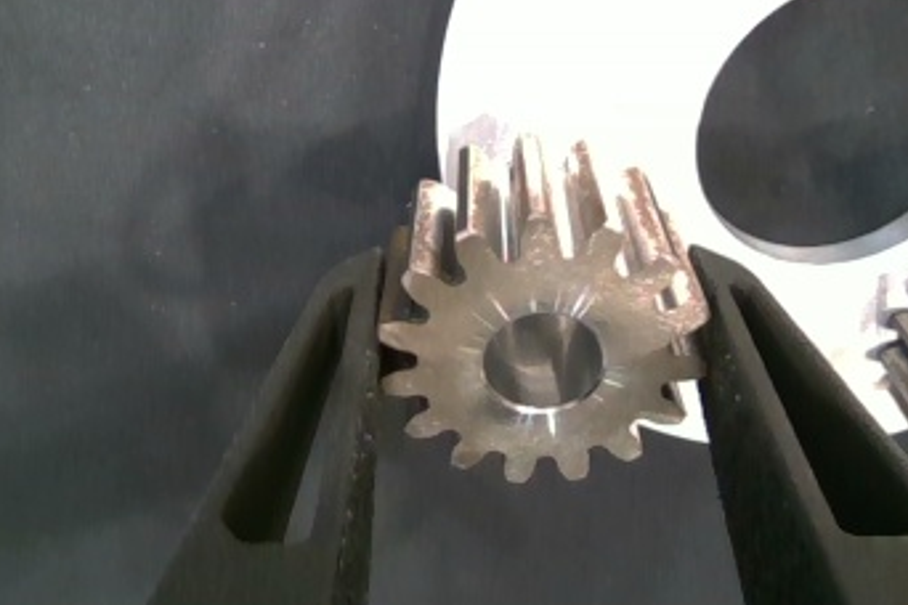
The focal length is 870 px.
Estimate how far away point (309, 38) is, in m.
0.148
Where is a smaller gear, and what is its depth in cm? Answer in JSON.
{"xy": [540, 348], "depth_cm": 11.4}
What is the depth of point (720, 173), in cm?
15.7
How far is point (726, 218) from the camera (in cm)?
16.1
